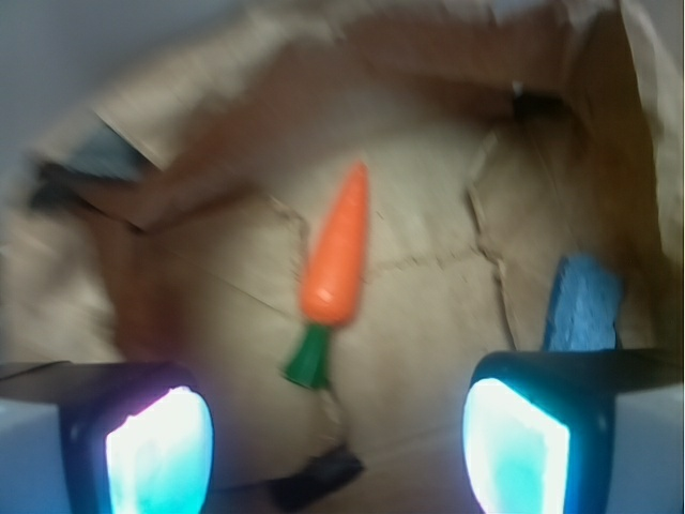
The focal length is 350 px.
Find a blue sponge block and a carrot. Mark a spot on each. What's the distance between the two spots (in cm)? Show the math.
Blue sponge block: at (583, 305), depth ≈ 16.7 cm
Carrot: at (337, 252), depth ≈ 18.1 cm
Difference across the image ≈ 12.4 cm
Depth difference = 18.1 − 16.7 = 1.4 cm
Total distance = √(difference across the image² + depth difference²) = √(12.4² + 1.4²) = 12.5 cm
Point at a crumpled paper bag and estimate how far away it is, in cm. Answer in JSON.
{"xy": [204, 269], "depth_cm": 20.3}
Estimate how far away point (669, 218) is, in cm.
10.2
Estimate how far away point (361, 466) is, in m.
0.181
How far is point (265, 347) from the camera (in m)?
0.193
